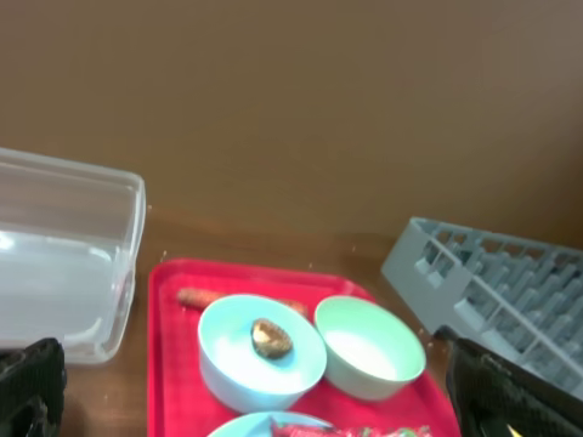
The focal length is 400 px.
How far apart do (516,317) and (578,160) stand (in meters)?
0.480

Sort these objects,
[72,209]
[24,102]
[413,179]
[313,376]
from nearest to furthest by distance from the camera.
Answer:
[313,376]
[72,209]
[24,102]
[413,179]

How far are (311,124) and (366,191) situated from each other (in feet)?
0.524

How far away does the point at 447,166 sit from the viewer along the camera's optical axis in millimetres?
707

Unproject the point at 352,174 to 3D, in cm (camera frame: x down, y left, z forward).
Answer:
(-7.4, -10.0, 66.6)

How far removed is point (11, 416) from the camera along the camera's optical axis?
0.072 m

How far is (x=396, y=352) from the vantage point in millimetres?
442

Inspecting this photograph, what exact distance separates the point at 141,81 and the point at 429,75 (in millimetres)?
425

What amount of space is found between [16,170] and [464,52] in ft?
2.051

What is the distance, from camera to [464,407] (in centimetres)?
9.1

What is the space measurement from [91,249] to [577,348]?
65.7cm

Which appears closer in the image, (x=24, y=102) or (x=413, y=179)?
(x=24, y=102)

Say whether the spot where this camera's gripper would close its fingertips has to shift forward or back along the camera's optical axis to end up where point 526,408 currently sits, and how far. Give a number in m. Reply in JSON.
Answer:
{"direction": "back", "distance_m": 0.023}

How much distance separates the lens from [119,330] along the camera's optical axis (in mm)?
358

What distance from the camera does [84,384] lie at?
0.303 metres

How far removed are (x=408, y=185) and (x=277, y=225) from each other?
9.44 inches

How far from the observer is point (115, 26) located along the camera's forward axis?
47.9cm

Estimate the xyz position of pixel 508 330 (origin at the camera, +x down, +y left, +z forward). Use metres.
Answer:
(0.128, -0.245, 0.465)

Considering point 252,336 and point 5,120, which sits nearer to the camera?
point 252,336

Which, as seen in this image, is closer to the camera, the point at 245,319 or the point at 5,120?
the point at 245,319

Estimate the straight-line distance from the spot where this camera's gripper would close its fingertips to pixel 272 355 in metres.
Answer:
0.301

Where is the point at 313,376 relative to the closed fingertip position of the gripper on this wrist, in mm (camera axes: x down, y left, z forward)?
(104, -28, 251)

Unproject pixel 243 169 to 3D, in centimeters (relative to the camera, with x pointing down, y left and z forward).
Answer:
(-7.7, 7.6, 61.4)

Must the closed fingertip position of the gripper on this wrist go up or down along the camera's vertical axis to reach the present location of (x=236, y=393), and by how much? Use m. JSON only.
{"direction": "down", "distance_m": 0.106}

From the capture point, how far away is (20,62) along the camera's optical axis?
47.0 cm

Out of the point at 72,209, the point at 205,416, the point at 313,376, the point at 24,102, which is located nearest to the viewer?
the point at 205,416

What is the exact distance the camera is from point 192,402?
0.323 m
